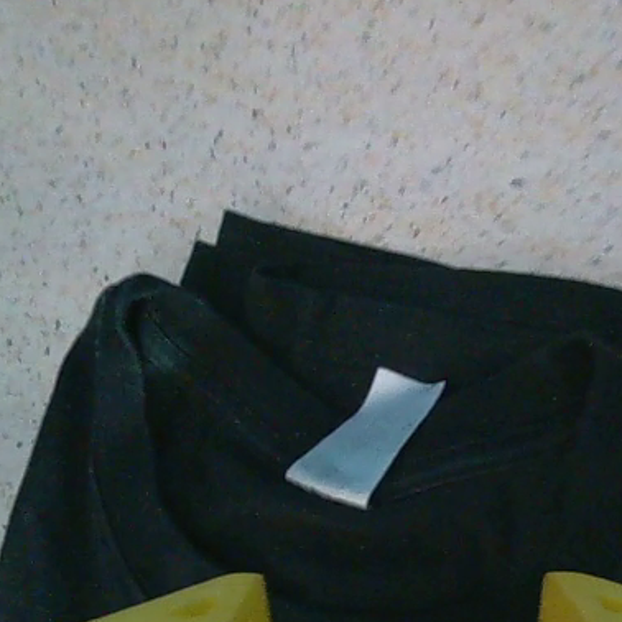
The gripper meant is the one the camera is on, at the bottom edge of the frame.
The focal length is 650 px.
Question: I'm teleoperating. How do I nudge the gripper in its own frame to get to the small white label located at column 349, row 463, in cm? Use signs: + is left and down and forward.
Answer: 1.5, 3.4, 8.5

